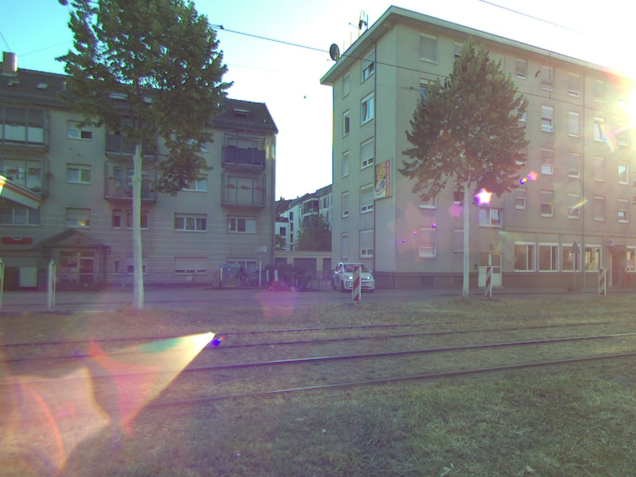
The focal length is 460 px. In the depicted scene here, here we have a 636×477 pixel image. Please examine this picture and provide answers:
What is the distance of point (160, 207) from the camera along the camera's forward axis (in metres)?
35.5

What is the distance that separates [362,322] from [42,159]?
3091 centimetres

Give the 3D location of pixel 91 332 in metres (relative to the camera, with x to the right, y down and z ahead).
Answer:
(-4.18, 1.71, 9.10)

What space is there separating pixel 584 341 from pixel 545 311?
15.9 ft

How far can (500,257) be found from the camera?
1091 inches

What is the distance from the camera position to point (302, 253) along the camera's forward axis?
46.9m

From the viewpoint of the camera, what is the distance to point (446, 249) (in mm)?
26206

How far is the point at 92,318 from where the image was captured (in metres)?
10.1

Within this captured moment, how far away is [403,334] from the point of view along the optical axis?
28.5ft

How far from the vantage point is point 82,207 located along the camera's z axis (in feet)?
112

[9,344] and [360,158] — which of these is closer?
[9,344]

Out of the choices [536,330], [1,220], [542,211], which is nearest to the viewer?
[536,330]

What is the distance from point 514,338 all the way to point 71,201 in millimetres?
33088

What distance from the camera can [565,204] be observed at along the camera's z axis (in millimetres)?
30259

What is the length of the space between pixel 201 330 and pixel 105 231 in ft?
91.8

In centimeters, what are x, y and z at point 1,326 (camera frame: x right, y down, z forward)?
(-591, 160, 938)

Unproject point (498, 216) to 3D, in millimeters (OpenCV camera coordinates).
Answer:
(11345, -1326, 27925)

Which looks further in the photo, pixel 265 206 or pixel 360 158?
pixel 265 206

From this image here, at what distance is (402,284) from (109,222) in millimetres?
21669

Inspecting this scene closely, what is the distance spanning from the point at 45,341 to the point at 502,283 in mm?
25275

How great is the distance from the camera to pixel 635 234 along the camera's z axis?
3217 centimetres

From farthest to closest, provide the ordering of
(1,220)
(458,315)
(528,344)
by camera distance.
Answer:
(1,220) → (458,315) → (528,344)

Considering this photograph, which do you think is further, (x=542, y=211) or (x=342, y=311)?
(x=542, y=211)
